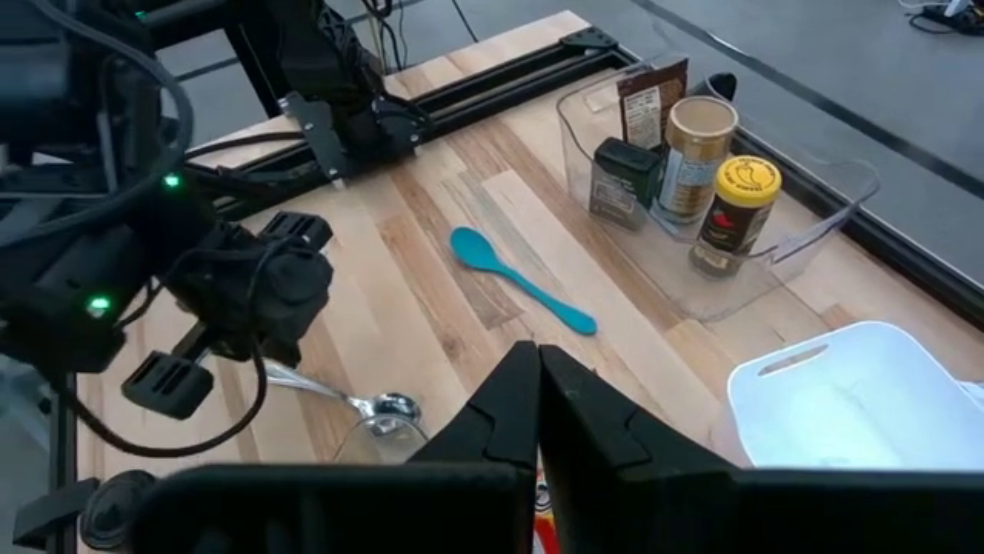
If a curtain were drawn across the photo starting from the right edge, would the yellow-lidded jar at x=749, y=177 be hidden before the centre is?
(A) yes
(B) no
(A)
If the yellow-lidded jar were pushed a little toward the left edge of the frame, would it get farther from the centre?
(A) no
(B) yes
(A)
